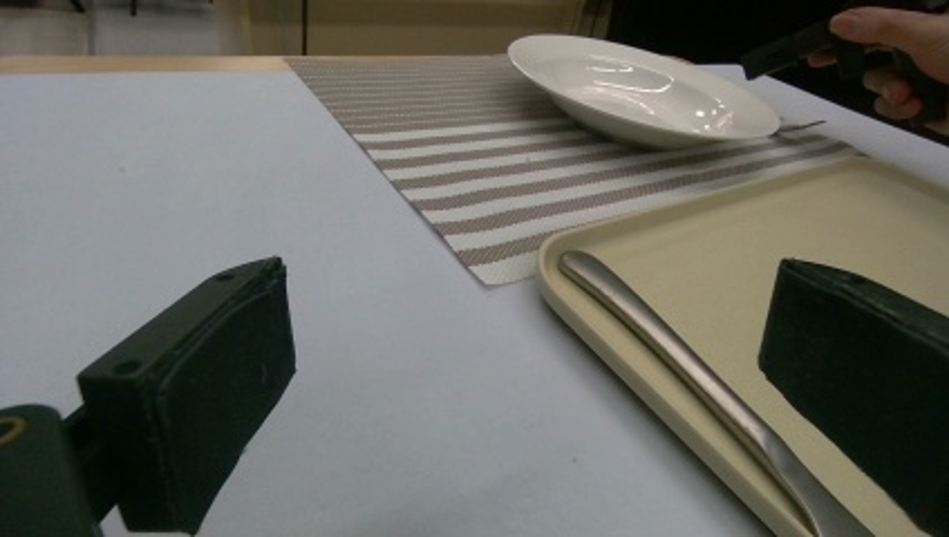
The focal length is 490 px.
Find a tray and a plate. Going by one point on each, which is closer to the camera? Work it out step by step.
Tray: pixel (715, 258), depth ≈ 25.0 cm
Plate: pixel (639, 86), depth ≈ 44.2 cm
Comparison: 25.0 < 44.2
Closer: tray
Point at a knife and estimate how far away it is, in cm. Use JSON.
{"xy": [672, 359], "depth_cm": 18.0}
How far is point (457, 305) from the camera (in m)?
0.195
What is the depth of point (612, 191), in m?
0.297
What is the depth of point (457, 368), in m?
0.171
